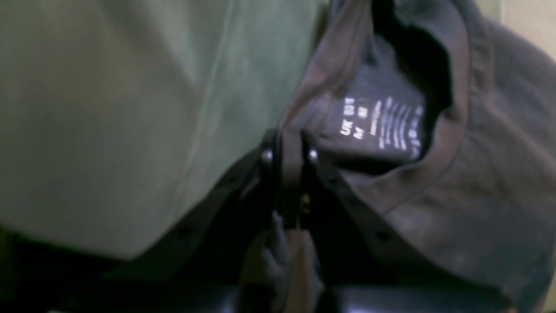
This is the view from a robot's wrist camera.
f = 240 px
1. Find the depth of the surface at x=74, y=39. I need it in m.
0.141 m
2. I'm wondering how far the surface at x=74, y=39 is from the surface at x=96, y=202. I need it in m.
0.100 m
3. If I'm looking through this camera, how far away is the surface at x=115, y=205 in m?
0.140 m
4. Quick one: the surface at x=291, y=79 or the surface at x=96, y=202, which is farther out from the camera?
The surface at x=291, y=79
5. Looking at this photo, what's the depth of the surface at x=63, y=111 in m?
0.137 m
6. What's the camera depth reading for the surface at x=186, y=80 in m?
0.155 m
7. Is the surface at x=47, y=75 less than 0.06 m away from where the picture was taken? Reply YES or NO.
NO
